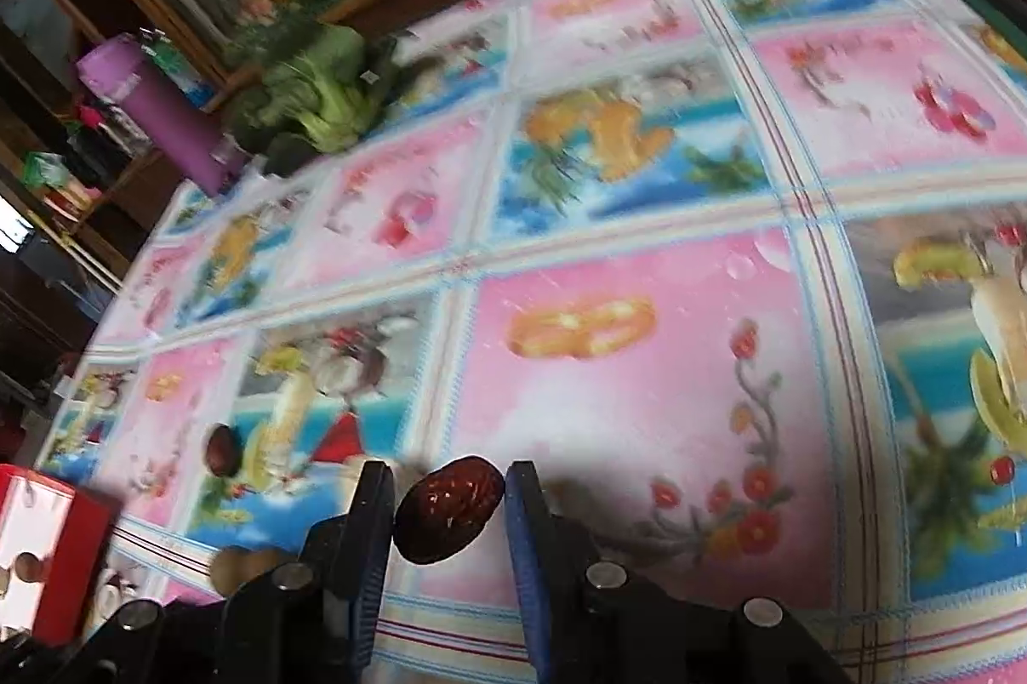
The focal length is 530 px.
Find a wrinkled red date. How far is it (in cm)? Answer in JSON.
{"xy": [447, 508], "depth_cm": 11.0}
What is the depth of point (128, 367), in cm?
38.5
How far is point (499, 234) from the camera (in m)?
0.228
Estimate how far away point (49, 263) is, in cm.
330.4
